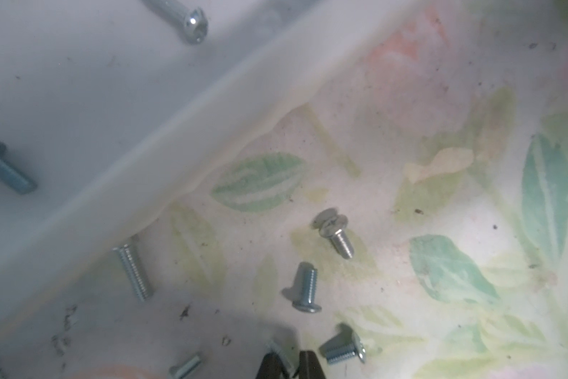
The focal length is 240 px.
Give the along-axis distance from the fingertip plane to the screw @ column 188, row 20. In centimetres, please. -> about 3.6 cm
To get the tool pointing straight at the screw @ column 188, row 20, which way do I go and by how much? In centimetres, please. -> left 3.3 cm, up 10.6 cm
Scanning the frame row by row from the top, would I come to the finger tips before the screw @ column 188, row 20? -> no
